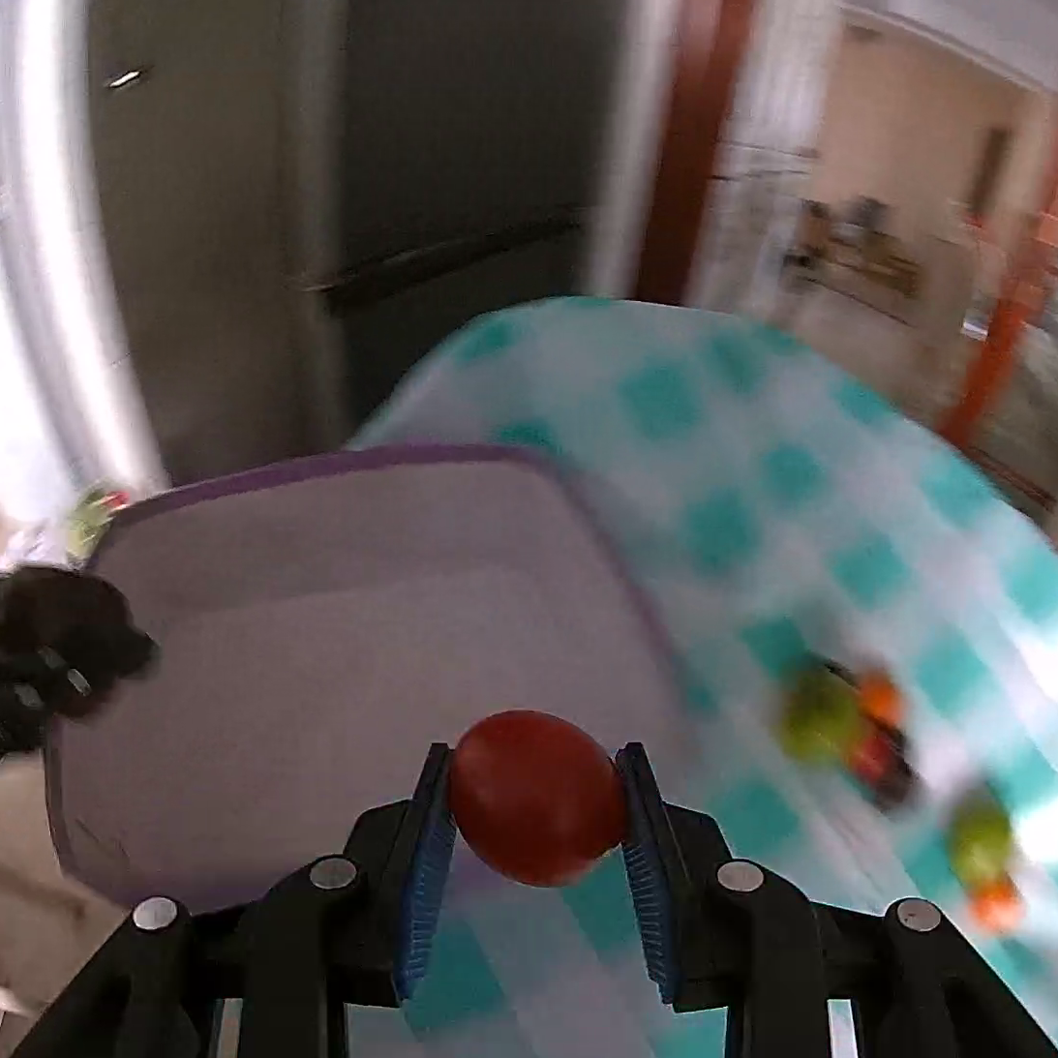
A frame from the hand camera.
How far should the jaws open to grab the red tomato seen at (x=534, y=793)?
Options: 1.2 inches | 2.6 inches
Answer: 1.2 inches
